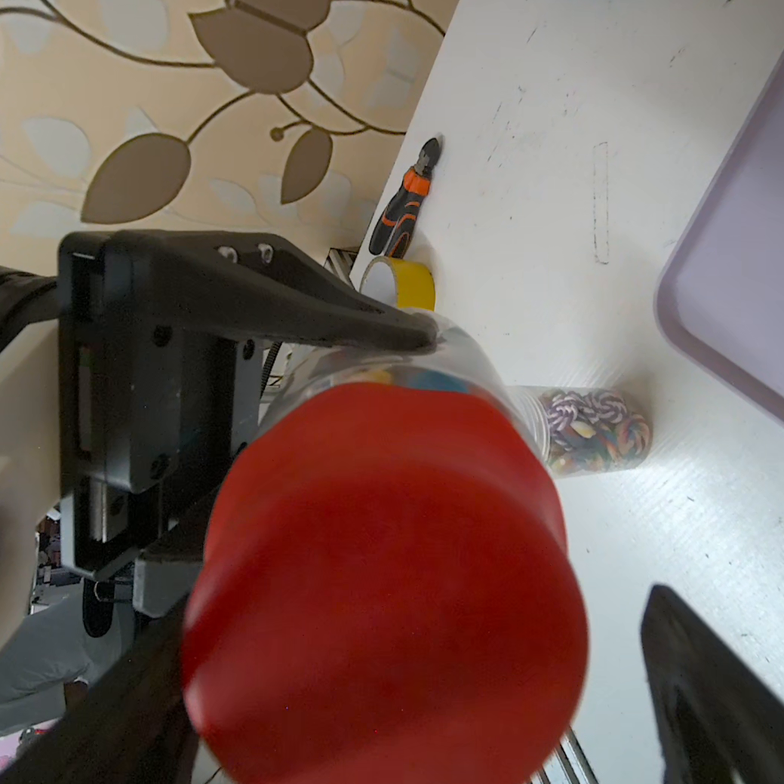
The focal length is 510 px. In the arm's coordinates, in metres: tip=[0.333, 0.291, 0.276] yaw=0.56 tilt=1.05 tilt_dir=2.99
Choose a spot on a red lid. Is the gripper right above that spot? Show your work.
Red lid: at (385, 646)
Where the gripper would land: (418, 622)
Gap right in the image ≈ 0.013 m, ignoring height (the point only appears left of the landing spot because of the viewpoint)
Gap up in the image ≈ 0.005 m, ignoring height (the point only appears below the landing spot because of the viewpoint)
Image right, in the arm's axes = (cos(yaw), sin(yaw)) = (cos(0.56), sin(0.56)) = (0.847, 0.531)
Image up, in the arm's axes = (-sin(yaw), cos(yaw)) = (-0.531, 0.847)
Move = gap right × image right + gap up × image up = 0.013 × (0.847, 0.531) + 0.005 × (-0.531, 0.847) = (0.008, 0.011) m
Target = tip + move = (0.333, 0.291) + (0.008, 0.011) = (0.341, 0.302) m
Distance to move = √(0.008² + 0.011²) = 0.014 m
Lined up (within 0.02 m)? 0.014 < 0.02, so yes
